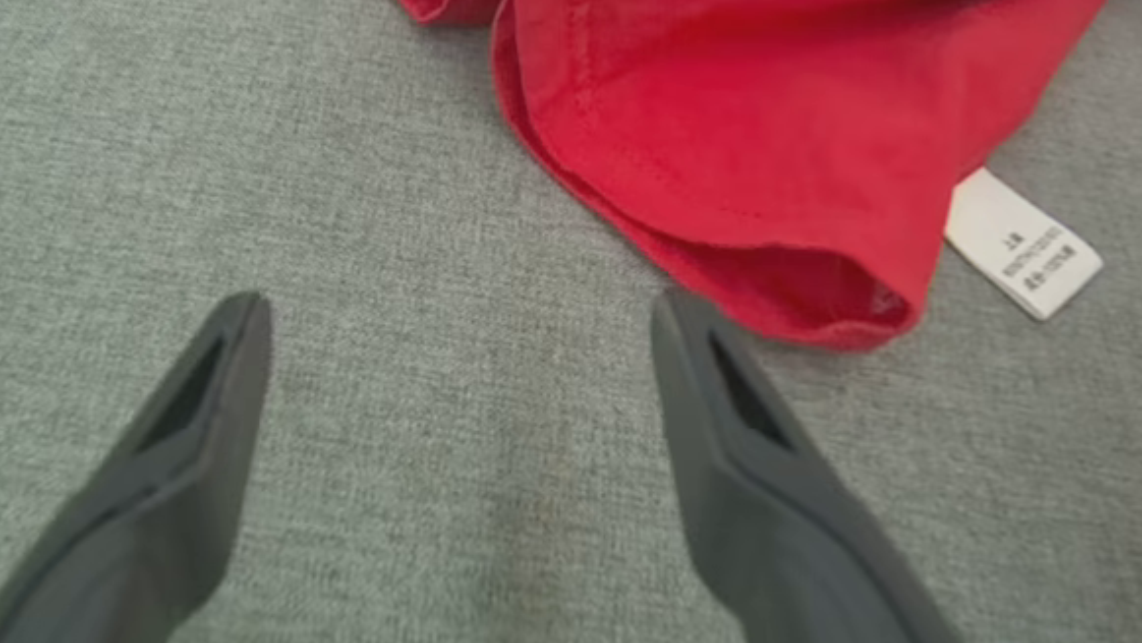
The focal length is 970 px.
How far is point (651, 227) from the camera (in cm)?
17.4
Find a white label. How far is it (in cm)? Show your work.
Location: (1021, 248)
Opposite edges: (955, 190), (1076, 294)
Apparent span = sqrt((1076 - 955)^2 + (294 - 190)^2) = 160 px
Physical span: about 3.0 cm
Distance from the camera = focal length * physical span / apparent span = 970 * 3.0 / 160 = 18.2 cm
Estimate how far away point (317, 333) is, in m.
0.158
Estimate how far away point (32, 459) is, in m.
0.141
